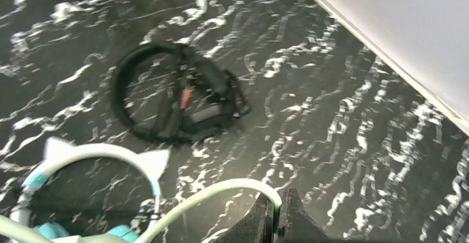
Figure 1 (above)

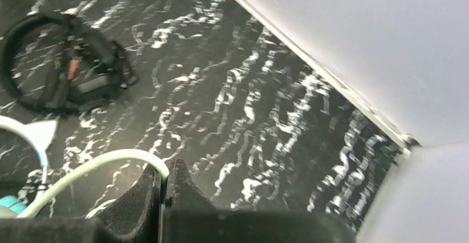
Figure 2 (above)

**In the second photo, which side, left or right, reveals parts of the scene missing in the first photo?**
Right.

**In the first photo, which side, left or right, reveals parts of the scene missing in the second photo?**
Left.

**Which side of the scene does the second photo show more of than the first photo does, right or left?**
Right.

